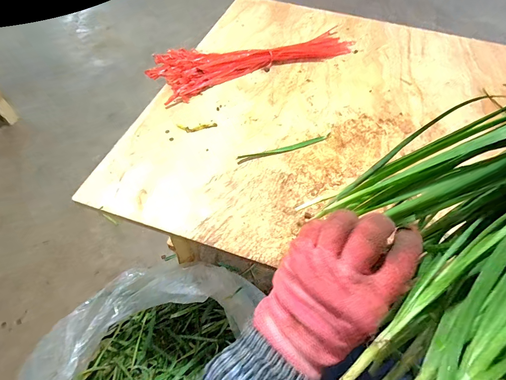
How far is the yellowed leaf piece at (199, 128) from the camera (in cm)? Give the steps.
Endpoints: (177, 127), (217, 125)
Physical size ~ 5.8 cm
Size in pixels = sqrt((217 - 177)**2 + (127 - 125)**2) = 40 px
Focal length ~ 290 px
Distance = focal length * physical size / size in pixels = 290 * 5.8 / 40 = 42.0 cm
